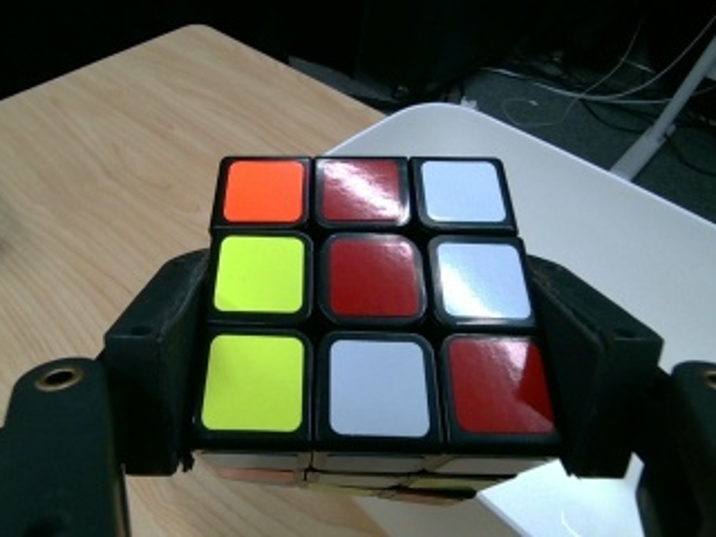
Give me the range from the camera to the puzzle cube seen at <381, 303>. Give it in millimeters. A rough figure will do. Just the number. -> 87
Is it the point at <124, 240> or the point at <607, 419> that's closer to the camera? -> point at <607, 419>
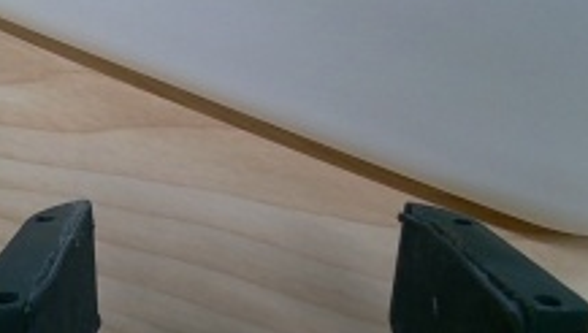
Give me the range from the camera to the point at <521, 12>. Give it in millimeters. A rough figure will do. Just the number. -> 110
Is it the point at <318, 185> or the white rectangular plastic tub seen at <380, 36> that's closer to the camera? -> white rectangular plastic tub seen at <380, 36>
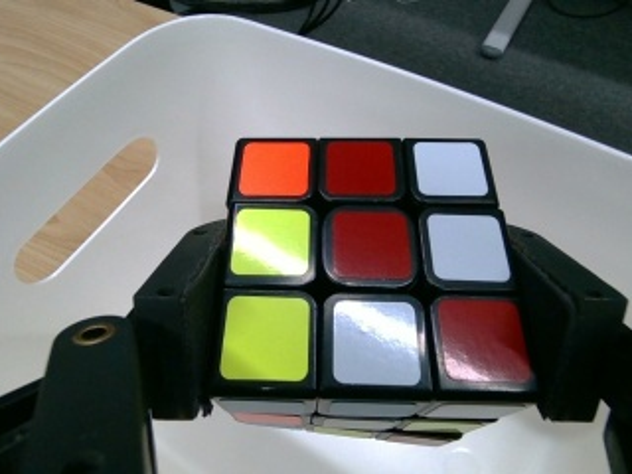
Give me the range from the camera to the slot handle seen at <83, 224>. Give it in millimeters. A rough figure will do. Just the number. -> 310
